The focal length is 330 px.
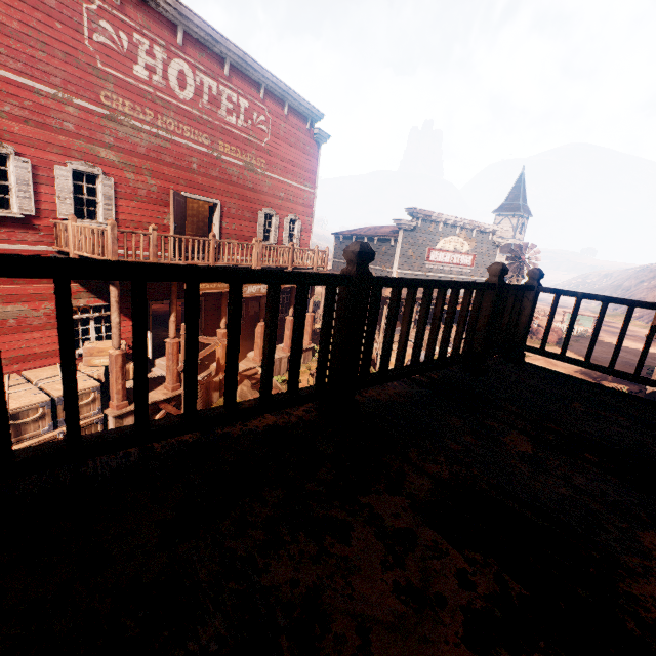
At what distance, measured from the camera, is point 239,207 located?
48.0 ft

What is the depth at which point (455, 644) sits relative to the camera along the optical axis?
954mm

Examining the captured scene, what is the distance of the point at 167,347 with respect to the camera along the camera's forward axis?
10.1m

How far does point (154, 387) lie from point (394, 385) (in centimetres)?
990

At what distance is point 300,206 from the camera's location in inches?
722

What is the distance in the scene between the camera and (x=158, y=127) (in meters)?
11.0

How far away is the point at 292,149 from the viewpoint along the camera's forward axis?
55.0 ft

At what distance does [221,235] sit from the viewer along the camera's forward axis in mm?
14133

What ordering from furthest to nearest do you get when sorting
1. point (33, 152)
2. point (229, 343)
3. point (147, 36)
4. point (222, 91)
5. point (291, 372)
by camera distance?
point (222, 91), point (147, 36), point (33, 152), point (291, 372), point (229, 343)

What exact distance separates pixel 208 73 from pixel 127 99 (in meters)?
3.56

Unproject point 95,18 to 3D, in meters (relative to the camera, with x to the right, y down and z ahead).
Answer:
(-6.33, -8.43, 8.95)

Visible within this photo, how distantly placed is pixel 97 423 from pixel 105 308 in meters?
4.09

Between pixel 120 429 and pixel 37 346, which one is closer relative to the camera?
pixel 120 429

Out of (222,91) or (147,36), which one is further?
(222,91)

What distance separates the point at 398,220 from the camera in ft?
65.8

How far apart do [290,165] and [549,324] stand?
16211 mm

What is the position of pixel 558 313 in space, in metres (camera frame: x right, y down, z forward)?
(38.04, -2.46, 54.22)

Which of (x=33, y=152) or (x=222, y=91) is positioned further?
(x=222, y=91)

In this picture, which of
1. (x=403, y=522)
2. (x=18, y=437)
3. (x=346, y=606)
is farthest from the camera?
(x=18, y=437)

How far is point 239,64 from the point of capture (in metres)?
12.9

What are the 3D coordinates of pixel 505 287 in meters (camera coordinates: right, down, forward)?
(1.78, -0.40, 3.28)

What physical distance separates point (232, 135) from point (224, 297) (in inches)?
281

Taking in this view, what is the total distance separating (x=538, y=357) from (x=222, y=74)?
2563 centimetres
